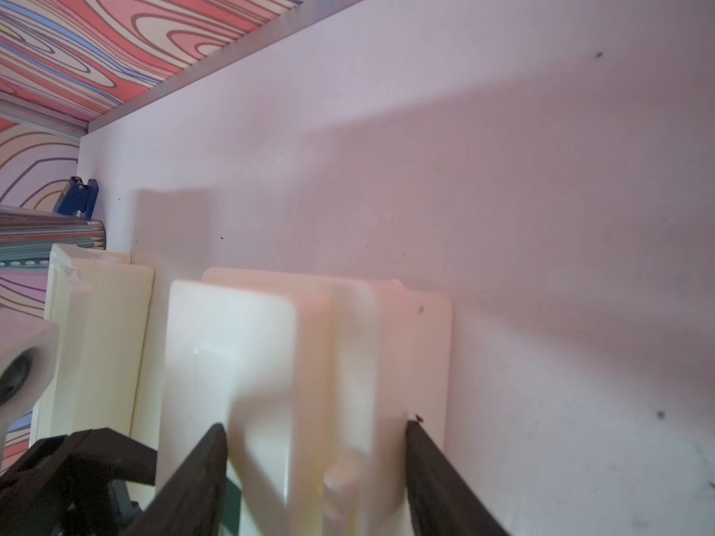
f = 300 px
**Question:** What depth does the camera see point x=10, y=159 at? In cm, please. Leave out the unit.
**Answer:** 49.3

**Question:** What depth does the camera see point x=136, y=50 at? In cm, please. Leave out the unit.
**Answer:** 30.4

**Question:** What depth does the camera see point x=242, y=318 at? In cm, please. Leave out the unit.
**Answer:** 9.9

